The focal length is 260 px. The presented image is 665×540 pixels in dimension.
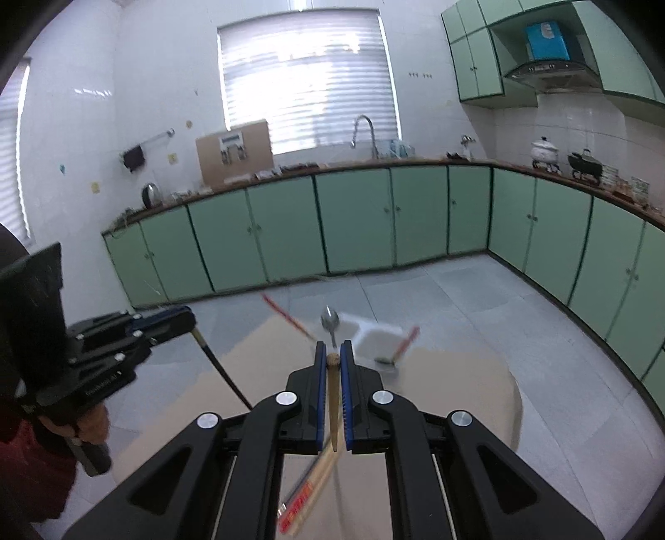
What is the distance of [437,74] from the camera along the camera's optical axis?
1.604m

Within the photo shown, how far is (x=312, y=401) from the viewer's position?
7.7 cm

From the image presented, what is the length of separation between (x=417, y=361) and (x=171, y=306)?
2.003 metres

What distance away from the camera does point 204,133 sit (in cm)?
166.5

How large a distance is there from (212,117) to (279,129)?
1.967 feet

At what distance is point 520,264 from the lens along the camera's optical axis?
1.483 m

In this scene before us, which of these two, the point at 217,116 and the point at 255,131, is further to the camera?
the point at 217,116

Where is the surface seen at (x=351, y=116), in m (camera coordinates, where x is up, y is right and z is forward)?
(1.371, 0.157, 1.787)

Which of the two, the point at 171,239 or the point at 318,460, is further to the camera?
the point at 171,239

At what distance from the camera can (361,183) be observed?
1.520 metres

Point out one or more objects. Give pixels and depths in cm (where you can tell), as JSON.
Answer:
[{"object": "red-handled utensil", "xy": [399, 347]}, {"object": "red stick", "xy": [287, 318]}, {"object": "metal spoon", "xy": [331, 322], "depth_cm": 40.2}, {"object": "wooden chopstick", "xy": [333, 407]}]

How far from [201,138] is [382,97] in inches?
58.59

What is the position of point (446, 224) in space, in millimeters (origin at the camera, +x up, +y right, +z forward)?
(437, 844, 1728)

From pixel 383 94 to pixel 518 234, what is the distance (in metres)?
1.558

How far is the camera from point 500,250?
1.711 m

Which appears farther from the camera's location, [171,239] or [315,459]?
[171,239]

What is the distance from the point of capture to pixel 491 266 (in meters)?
1.718

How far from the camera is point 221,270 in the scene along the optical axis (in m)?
1.710
